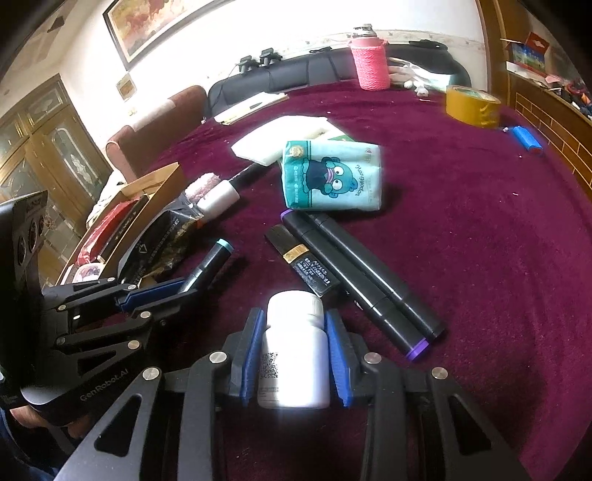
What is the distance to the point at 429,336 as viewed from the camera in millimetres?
100

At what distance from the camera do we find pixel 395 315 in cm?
11.0

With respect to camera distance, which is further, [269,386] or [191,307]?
[191,307]

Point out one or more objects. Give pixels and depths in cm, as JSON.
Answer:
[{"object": "teal tissue pack", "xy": [331, 177], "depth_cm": 16.4}, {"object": "white pill bottle", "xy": [294, 347], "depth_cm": 9.3}, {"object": "black lipstick tube", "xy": [303, 264], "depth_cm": 14.5}]

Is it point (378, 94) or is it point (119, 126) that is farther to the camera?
point (119, 126)

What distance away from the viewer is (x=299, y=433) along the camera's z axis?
9.4 cm

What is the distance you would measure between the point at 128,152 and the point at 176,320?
4.757 feet

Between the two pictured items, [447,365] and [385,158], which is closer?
[447,365]

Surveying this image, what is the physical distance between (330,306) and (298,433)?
7.8cm

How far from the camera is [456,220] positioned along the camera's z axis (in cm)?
14.9

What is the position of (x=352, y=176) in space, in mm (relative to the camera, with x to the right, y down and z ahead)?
(46, -60, 163)

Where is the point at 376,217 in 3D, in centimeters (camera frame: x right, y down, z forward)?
(6.8, -3.0, 17.4)

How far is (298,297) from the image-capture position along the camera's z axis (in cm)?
11.1

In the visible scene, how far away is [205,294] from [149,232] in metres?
0.08

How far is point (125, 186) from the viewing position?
35.8cm

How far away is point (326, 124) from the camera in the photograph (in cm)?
21.0

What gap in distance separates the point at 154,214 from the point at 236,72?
1.74 m

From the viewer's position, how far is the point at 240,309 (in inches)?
6.17
